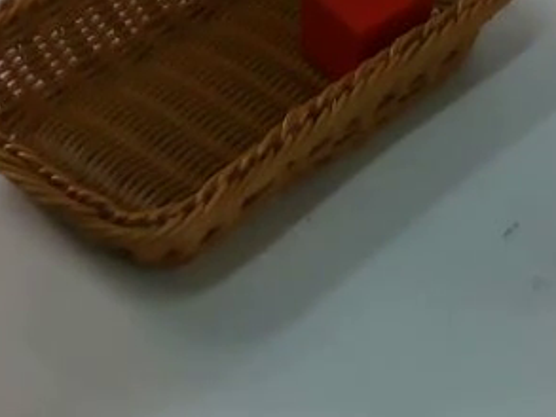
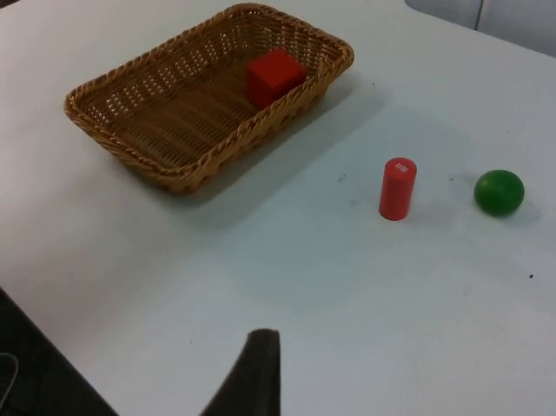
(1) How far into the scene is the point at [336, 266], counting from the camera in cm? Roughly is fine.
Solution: 48 cm
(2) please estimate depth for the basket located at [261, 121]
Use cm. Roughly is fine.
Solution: 54 cm
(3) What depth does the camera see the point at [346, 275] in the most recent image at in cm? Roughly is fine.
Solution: 48 cm
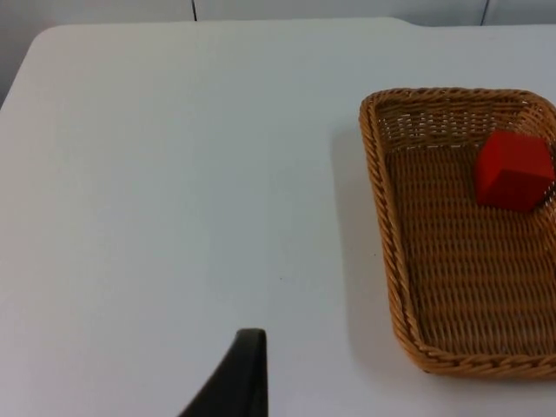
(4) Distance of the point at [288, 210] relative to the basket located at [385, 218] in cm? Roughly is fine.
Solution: 12 cm
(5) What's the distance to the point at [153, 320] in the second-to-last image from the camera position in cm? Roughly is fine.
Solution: 46 cm
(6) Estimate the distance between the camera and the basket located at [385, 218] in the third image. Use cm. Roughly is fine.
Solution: 42 cm
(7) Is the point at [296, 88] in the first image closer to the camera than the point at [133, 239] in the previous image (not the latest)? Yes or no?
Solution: no
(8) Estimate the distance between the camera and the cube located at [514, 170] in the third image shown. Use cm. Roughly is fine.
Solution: 45 cm
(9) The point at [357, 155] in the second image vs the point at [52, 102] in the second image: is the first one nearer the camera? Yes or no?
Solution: yes
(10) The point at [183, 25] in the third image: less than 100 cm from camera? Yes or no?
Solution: yes
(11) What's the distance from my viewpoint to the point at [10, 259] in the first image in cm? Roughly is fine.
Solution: 58 cm
